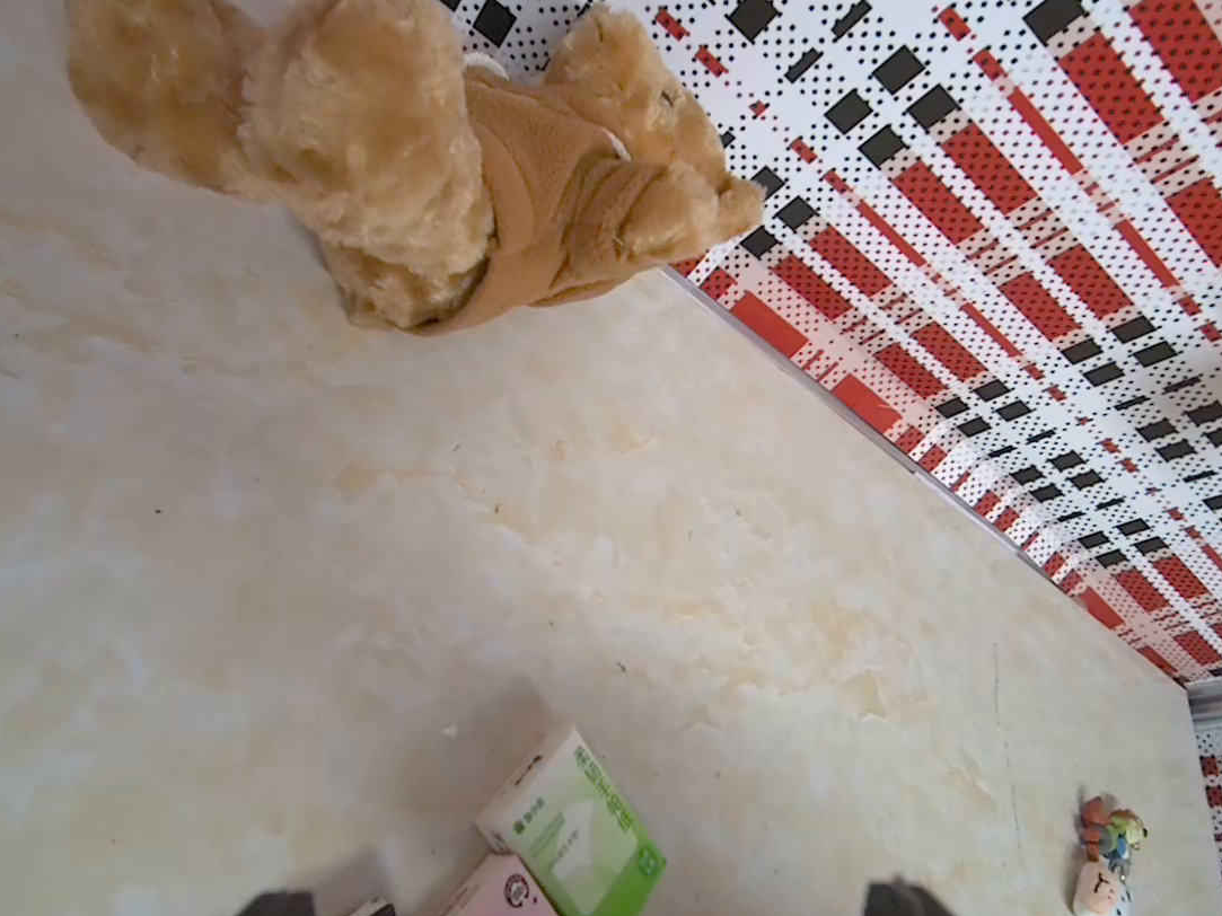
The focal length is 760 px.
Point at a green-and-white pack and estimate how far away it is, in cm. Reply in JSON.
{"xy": [556, 818], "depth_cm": 31.3}
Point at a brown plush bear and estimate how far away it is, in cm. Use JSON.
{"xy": [481, 197], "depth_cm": 29.1}
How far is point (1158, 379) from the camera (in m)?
0.563
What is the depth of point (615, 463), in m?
0.438
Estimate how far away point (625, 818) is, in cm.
33.3
